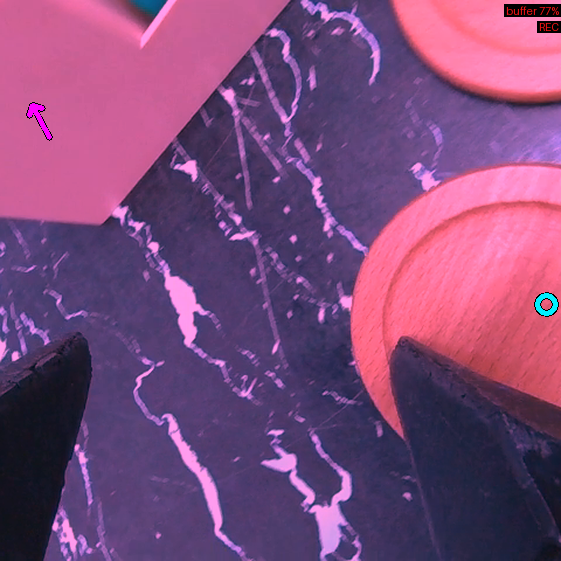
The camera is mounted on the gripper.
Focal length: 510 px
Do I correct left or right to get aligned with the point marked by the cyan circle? Right.
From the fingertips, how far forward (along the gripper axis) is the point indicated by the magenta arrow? Approximately 5.3 cm.
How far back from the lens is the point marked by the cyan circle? Approximately 13.3 cm.
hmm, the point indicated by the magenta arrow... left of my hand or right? Left.
